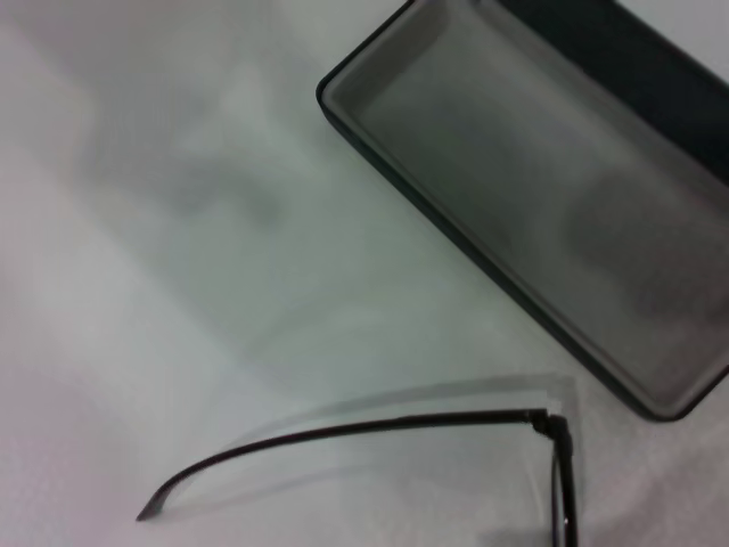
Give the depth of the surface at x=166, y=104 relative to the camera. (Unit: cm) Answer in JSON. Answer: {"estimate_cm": 29.0}
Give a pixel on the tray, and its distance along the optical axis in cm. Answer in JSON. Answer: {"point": [535, 218], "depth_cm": 25.4}
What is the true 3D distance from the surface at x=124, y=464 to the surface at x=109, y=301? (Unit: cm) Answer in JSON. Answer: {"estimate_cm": 6.2}
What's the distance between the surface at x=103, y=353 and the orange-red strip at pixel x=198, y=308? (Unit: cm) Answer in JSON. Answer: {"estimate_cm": null}
